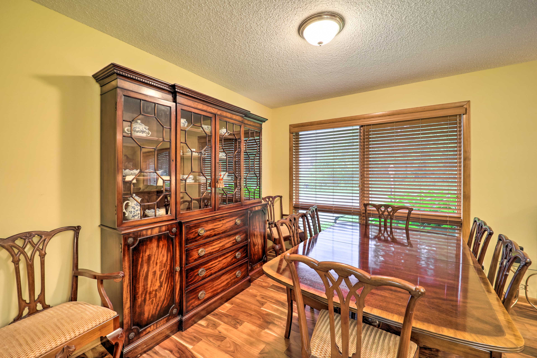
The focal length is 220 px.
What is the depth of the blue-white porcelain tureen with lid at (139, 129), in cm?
182.5
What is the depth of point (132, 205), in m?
1.779
